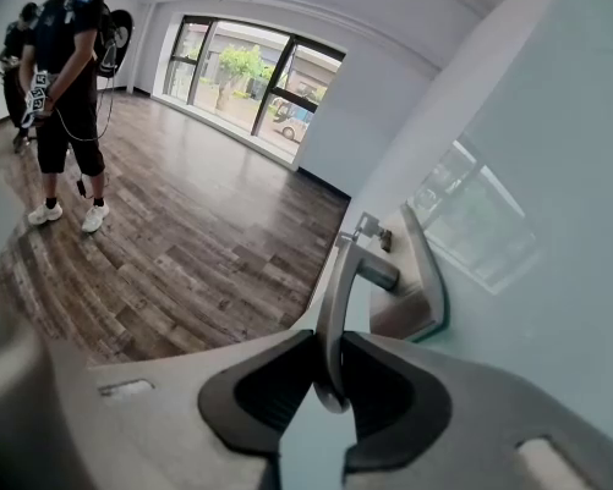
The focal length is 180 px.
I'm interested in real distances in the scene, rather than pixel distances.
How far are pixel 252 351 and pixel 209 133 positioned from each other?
3122mm

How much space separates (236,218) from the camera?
60.14 inches

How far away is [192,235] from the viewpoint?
1239 millimetres

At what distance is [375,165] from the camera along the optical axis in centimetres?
208.9

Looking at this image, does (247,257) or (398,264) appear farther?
(247,257)

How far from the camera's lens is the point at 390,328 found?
126mm

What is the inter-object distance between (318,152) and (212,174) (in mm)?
1350

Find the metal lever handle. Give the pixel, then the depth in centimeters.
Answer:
[340, 281], 11.8 centimeters

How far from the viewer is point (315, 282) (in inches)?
55.81

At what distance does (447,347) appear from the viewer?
98 mm

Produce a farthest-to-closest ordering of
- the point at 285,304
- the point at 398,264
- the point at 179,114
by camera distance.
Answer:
the point at 179,114
the point at 285,304
the point at 398,264

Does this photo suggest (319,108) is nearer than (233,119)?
Yes

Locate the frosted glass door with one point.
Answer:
[583,216]

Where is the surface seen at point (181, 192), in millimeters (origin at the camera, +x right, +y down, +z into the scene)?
(-1090, -443, 1441)

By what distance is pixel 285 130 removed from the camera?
2491 mm

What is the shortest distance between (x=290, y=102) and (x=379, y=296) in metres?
2.934

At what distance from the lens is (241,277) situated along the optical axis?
1199 mm

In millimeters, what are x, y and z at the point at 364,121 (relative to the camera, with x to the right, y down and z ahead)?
(657, -1471, 1871)

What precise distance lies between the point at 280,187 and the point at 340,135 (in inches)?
39.46
